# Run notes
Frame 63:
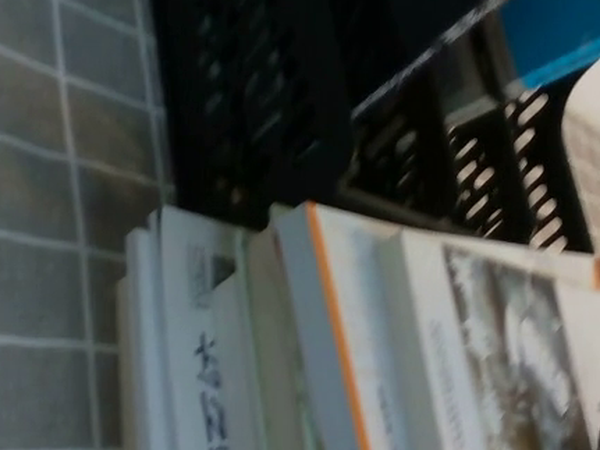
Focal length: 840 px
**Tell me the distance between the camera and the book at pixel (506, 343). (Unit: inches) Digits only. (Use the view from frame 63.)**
14.0

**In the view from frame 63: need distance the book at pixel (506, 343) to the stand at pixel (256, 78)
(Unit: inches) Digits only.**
6.2

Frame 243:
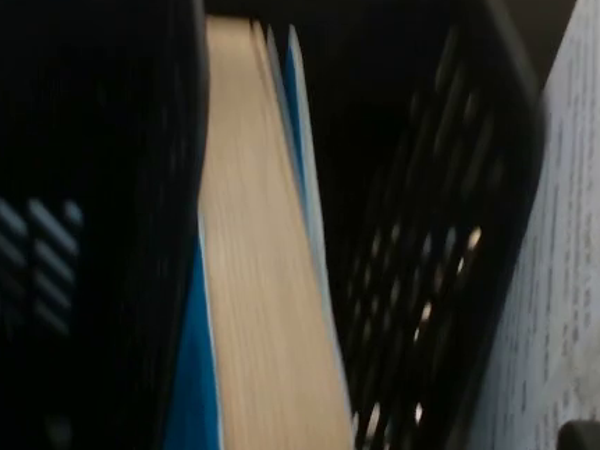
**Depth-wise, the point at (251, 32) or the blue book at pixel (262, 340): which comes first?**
blue book at pixel (262, 340)

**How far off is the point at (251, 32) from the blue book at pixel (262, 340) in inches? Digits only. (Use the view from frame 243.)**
4.0

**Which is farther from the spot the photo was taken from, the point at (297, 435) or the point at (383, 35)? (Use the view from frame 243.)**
point at (383, 35)

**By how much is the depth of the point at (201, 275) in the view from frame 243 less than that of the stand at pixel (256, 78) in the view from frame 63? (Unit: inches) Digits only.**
7.2

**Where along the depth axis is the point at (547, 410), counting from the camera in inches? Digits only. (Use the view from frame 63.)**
14.2

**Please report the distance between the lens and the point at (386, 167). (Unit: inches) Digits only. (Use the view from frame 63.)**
16.1

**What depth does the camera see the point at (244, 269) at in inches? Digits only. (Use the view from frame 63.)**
12.2

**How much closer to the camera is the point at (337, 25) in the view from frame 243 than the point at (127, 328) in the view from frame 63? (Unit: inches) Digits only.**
1.9

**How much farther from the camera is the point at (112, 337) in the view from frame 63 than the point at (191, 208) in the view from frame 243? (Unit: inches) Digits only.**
6.1

